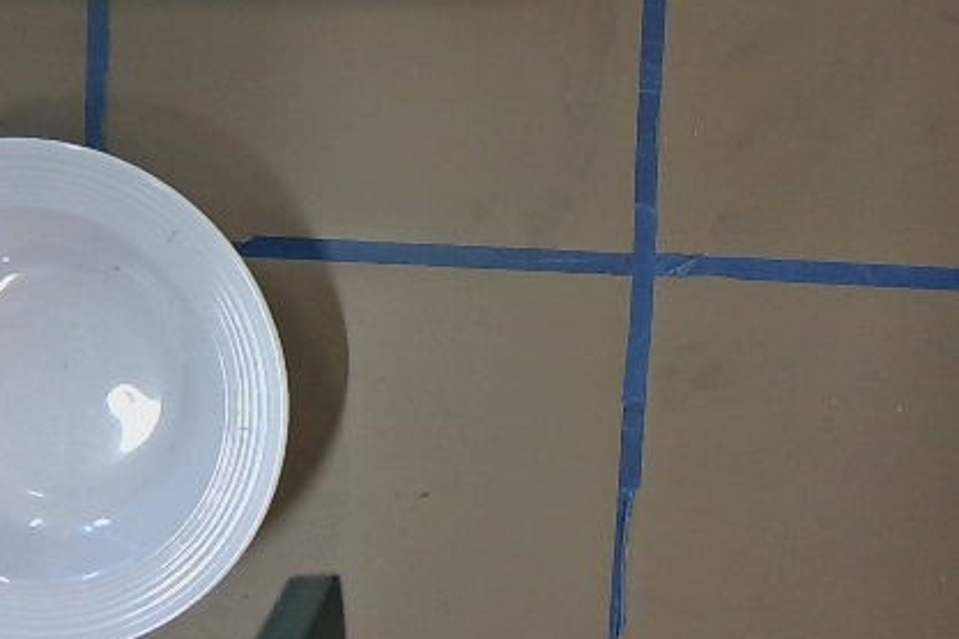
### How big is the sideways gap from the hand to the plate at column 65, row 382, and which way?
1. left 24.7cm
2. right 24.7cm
1.

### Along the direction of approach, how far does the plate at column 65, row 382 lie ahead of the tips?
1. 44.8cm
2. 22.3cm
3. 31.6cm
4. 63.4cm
3.

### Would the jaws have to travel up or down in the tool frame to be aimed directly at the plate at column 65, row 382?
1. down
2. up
1.

